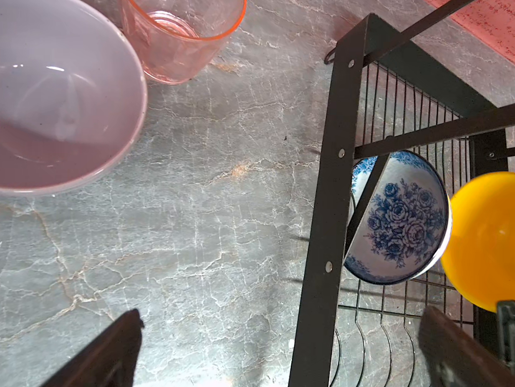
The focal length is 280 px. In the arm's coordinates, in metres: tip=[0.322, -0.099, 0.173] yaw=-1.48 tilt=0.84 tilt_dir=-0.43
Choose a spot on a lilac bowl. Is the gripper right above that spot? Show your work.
Lilac bowl: at (4, 88)
Going straight down, the gripper lands at: (182, 274)
Gap right in the picture: about -0.130 m
Gap up in the picture: about 0.124 m
Picture right, in the arm's axes = (cos(yaw), sin(yaw)) = (cos(-1.48), sin(-1.48)) = (0.091, -0.996)
Picture up, in the arm's axes = (-sin(yaw), cos(yaw)) = (0.996, 0.091)
Move = gap right * picture right + gap up * picture up = -0.130 * (0.091, -0.996) + 0.124 * (0.996, 0.091) = (0.112, 0.141) m
Goal = tip + move = (0.322, -0.099) + (0.112, 0.141) = (0.434, 0.042) m
Distance to move = sqrt(0.112^2 + 0.141^2) = 0.180 m
Lined up (within 0.02 m)? 0.180 >= 0.02, so no
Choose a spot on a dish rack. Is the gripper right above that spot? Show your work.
Dish rack: at (318, 219)
Going straight down, the gripper lands at: (182, 274)
Gap right in the picture: about 0.111 m
Gap up in the picture: about 0.042 m
Picture right, in the arm's axes = (cos(yaw), sin(yaw)) = (cos(-1.48), sin(-1.48)) = (0.091, -0.996)
Picture up, in the arm's axes = (-sin(yaw), cos(yaw)) = (0.996, 0.091)
Move = gap right * picture right + gap up * picture up = 0.111 * (0.091, -0.996) + 0.042 * (0.996, 0.091) = (0.052, -0.107) m
Goal = tip + move = (0.322, -0.099) + (0.052, -0.107) = (0.374, -0.206) m
Distance to move = sqrt(0.052^2 + (-0.107)^2) = 0.119 m
Lined up (within 0.02 m)? 0.119 >= 0.02, so no
